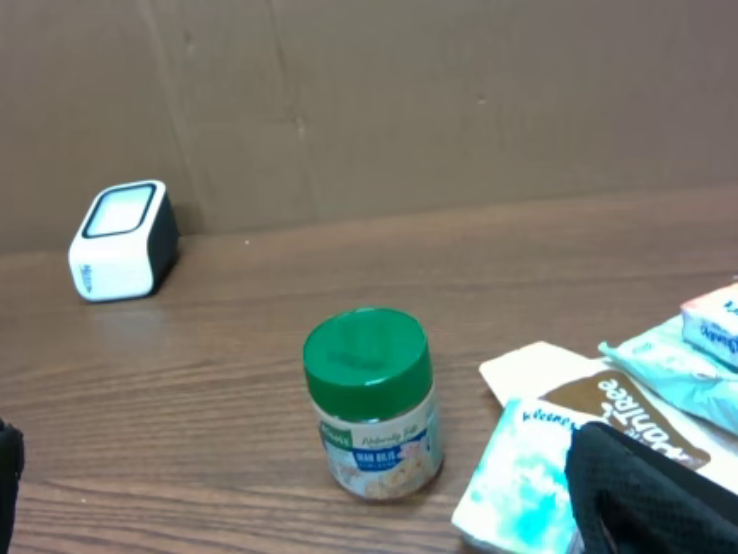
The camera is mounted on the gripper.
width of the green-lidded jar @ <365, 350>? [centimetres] 5.8 centimetres
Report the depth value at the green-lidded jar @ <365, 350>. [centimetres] 28.1 centimetres
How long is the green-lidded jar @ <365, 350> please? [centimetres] 10.0 centimetres
